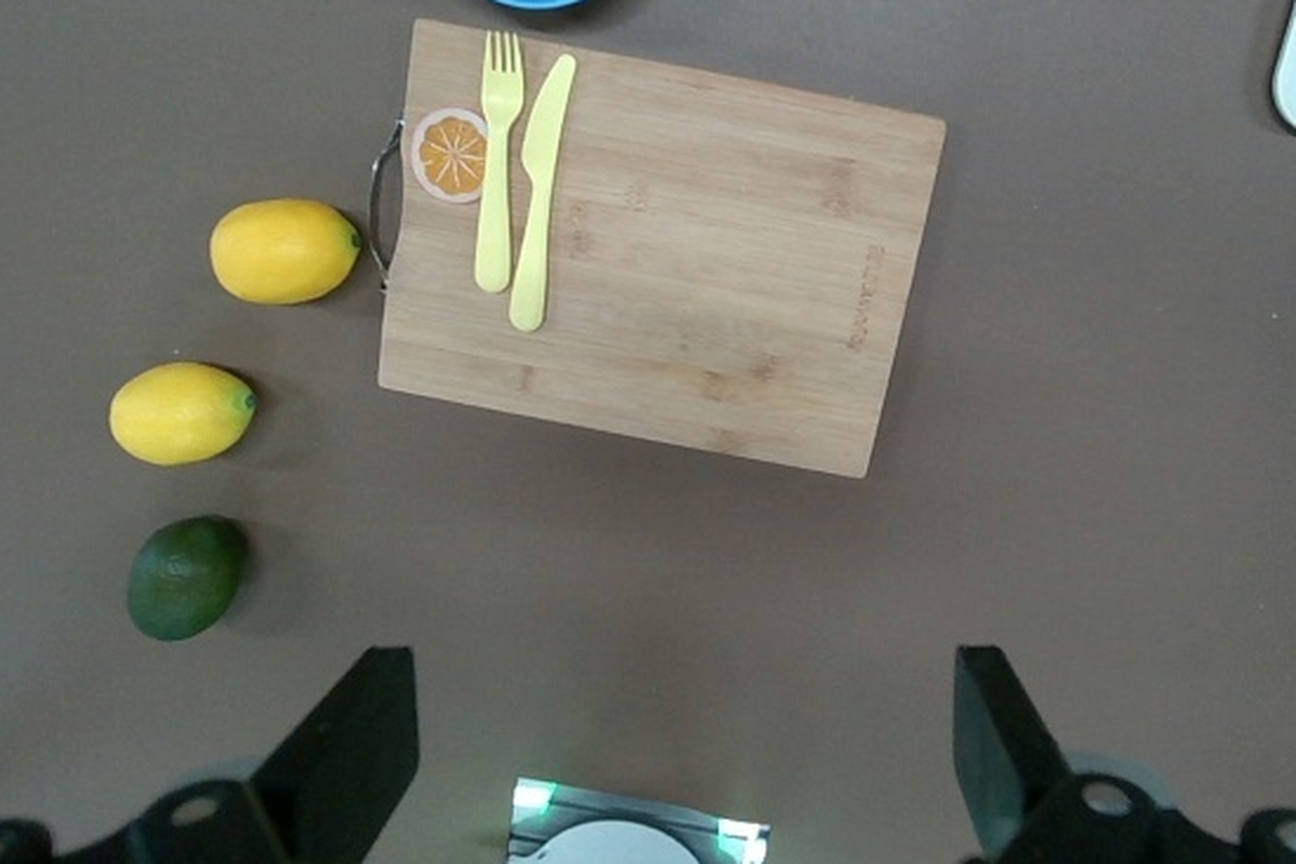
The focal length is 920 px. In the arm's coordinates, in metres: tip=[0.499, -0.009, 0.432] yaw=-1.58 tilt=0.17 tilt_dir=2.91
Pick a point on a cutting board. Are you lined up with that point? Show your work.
Cutting board: pixel (741, 217)
Where the gripper would land: (754, 249)
Gap right in the picture ~ -0.008 m
Gap up in the picture ~ 0.020 m
Picture right, in the arm's axes = (cos(yaw), sin(yaw)) = (cos(-1.58), sin(-1.58)) = (-0.009, -1.000)
Picture up, in the arm's axes = (-sin(yaw), cos(yaw)) = (1.000, -0.009)
Move = gap right * picture right + gap up * picture up = -0.008 * (-0.009, -1.000) + 0.020 * (1.000, -0.009) = (0.020, 0.008) m
New position = tip + move = (0.499, -0.009) + (0.020, 0.008) = (0.519, -0.001) m
Length of the move = sqrt(0.020**2 + 0.008**2) = 0.022 m
Lined up (within 0.02 m)? 0.022 >= 0.02, so no
